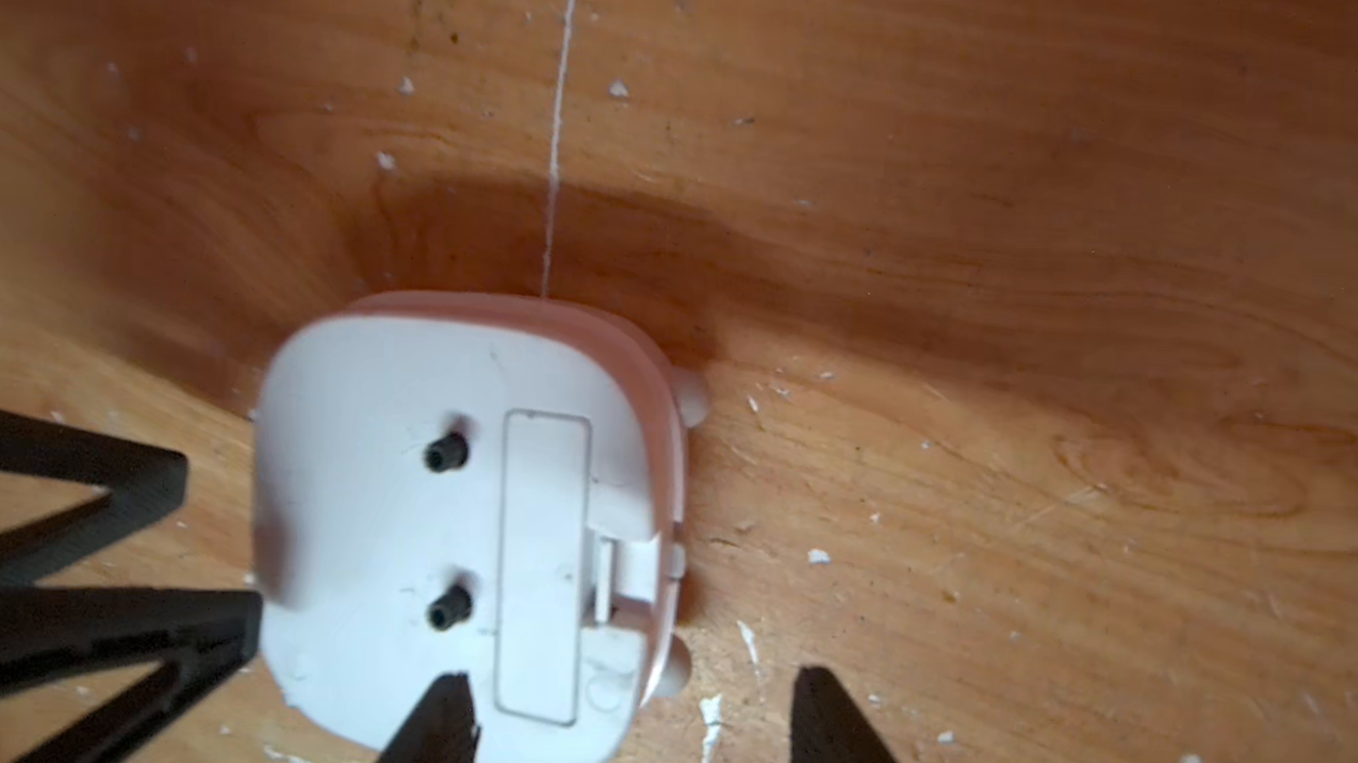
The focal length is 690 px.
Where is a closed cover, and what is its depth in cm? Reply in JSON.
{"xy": [543, 559], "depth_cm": 13.6}
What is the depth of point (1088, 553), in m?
0.149
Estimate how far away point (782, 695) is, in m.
0.168
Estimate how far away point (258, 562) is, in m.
0.151
